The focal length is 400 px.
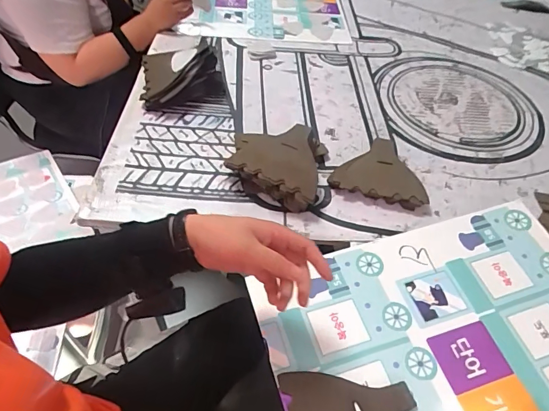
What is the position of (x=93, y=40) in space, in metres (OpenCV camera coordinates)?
(-0.458, -0.418, 1.022)

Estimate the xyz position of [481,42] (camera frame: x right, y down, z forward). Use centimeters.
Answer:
(56.5, -44.5, 108.2)

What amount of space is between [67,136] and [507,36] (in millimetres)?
1293

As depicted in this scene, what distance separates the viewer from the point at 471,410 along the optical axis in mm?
471

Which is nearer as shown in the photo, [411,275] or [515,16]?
[411,275]

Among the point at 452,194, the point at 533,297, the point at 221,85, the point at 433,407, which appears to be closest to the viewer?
the point at 433,407

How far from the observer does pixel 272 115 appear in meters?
0.83

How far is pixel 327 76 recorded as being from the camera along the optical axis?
0.93 metres

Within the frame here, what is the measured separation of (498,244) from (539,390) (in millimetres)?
210

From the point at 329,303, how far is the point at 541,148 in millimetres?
597

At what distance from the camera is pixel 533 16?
121.5cm

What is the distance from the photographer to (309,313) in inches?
21.34

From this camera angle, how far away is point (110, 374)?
0.64 meters

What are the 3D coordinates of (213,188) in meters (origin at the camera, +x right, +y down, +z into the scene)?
(-0.103, -0.029, 0.682)

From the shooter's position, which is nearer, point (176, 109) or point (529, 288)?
point (529, 288)

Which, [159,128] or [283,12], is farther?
[283,12]

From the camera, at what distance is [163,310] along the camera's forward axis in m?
0.49

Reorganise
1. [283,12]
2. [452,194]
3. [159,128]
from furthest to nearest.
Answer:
[283,12], [159,128], [452,194]

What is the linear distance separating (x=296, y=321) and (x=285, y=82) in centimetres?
59.1

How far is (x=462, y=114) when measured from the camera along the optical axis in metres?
0.86

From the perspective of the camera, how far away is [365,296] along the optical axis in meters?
0.56

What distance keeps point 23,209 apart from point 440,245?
96.7cm

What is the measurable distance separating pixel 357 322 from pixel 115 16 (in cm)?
105.2
